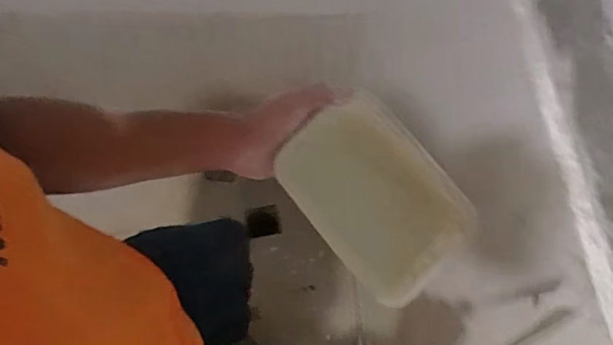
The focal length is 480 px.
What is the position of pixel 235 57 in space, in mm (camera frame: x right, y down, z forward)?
(-171, -276, 1158)

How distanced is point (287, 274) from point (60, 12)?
924 mm

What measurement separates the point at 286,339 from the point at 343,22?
895 millimetres

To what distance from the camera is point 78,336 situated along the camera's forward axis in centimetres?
33.4

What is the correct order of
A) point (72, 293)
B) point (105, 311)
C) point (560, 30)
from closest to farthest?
point (72, 293)
point (105, 311)
point (560, 30)

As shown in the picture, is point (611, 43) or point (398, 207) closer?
point (611, 43)

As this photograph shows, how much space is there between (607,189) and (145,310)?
1.334 feet

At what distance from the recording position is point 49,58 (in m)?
1.224

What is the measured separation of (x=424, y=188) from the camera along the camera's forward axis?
0.463 m

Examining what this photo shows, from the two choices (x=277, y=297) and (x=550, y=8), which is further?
(x=277, y=297)

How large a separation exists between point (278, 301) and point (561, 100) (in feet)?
3.753

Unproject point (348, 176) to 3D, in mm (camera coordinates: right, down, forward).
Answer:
(42, 4, 479)

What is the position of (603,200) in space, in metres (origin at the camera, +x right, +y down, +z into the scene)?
(0.233, 0.022, 0.378)

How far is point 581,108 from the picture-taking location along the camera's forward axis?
0.400 metres

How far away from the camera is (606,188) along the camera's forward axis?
1.228 feet

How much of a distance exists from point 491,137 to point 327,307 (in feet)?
3.262

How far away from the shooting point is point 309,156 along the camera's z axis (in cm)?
47.6

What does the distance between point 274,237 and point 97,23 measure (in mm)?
766

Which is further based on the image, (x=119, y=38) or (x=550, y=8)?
(x=119, y=38)

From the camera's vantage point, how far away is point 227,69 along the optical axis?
3.872ft

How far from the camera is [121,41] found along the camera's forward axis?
3.898ft

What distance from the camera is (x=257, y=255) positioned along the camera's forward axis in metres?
1.479

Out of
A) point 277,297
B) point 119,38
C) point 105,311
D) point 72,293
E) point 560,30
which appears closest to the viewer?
point 72,293
